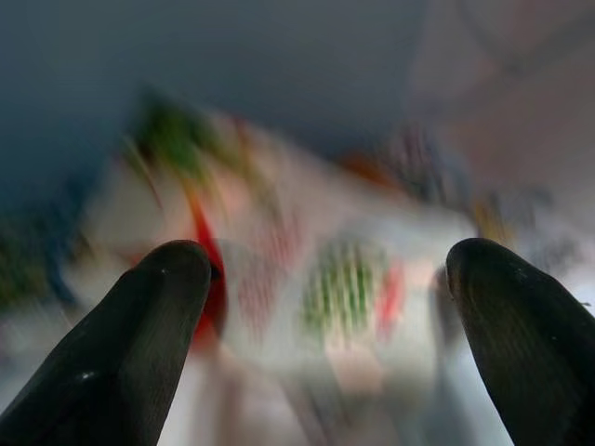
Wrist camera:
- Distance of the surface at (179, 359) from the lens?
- 3.2 inches
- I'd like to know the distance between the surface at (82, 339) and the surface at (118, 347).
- 0.3 inches
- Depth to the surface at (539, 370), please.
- 2.6 inches
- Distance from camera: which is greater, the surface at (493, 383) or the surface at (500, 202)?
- the surface at (500, 202)
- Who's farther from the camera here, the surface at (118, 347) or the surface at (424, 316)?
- the surface at (424, 316)
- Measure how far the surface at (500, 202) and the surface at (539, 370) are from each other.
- 6.6 inches
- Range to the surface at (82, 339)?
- 2.4 inches
